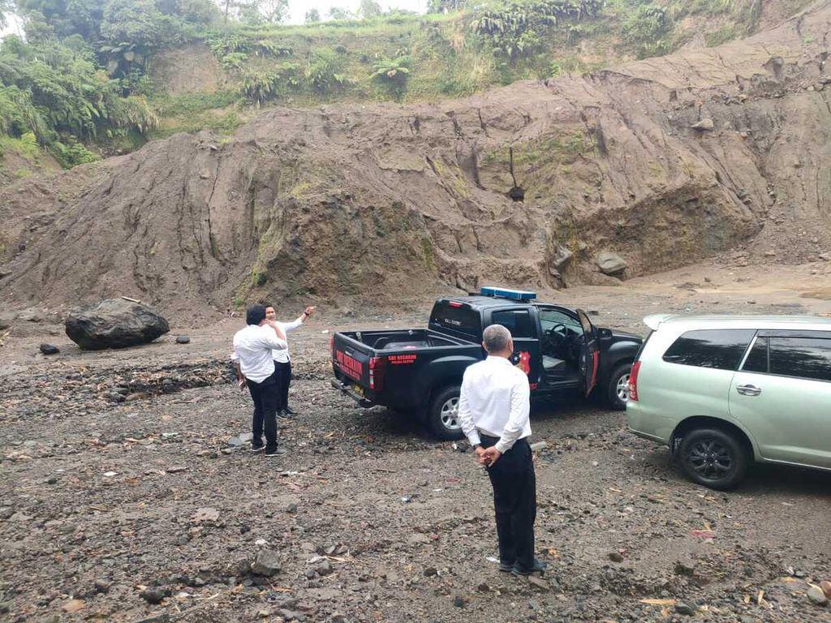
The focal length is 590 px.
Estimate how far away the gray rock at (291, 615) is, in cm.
346.4
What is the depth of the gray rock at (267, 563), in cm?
392.6
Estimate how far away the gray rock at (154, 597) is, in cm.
359.4
